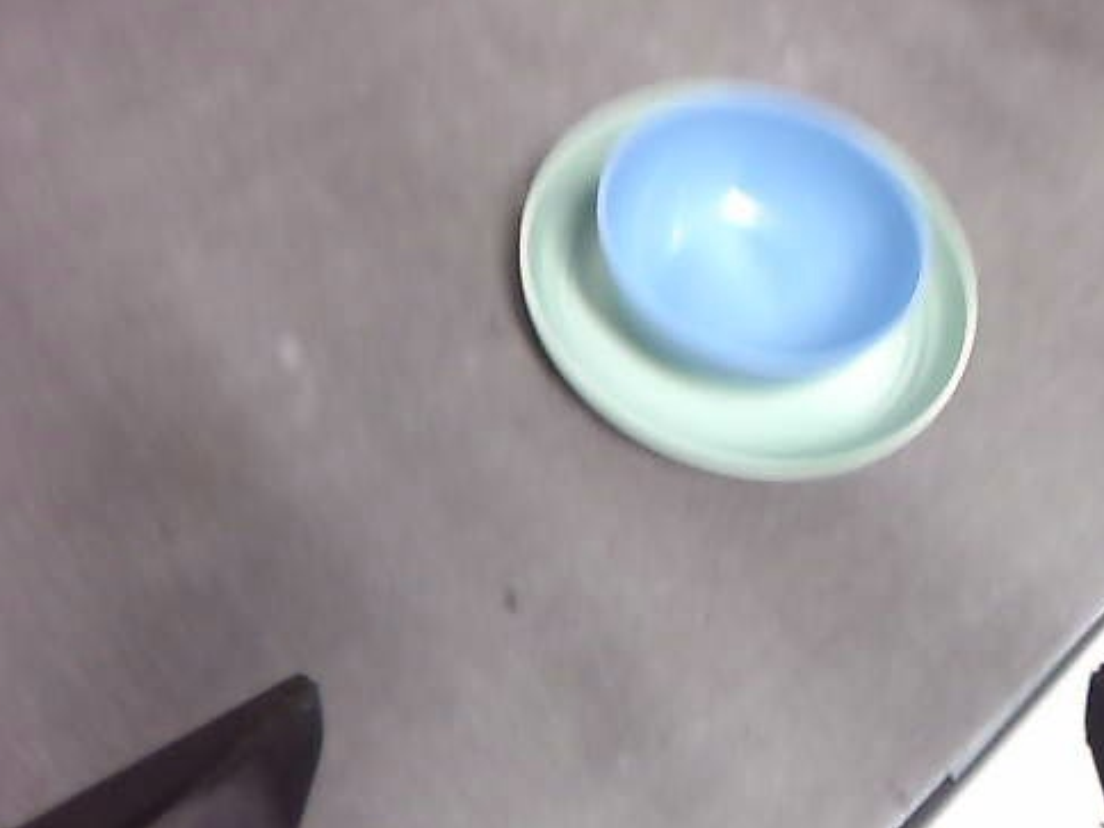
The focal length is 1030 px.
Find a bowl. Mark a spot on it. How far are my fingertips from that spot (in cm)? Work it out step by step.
Where the fingertips would meet: pixel (716, 699), depth ≈ 12.3 cm
Bowl: pixel (758, 233), depth ≈ 47.4 cm
Forward = object depth - fingertip depth = 47.4 - 12.3 = 35.1 cm
Right of the fingertips ≈ 2.2 cm
Down from the fingertips ≈ -12.9 cm
Straight-line distance = √(forward² + right² + down²) = √(35.1² + 2.2² + (-12.9)²) = 37.5 cm
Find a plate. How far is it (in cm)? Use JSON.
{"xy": [872, 407], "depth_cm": 44.8}
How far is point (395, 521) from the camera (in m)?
0.390
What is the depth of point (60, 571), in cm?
36.0
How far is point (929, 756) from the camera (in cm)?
39.2
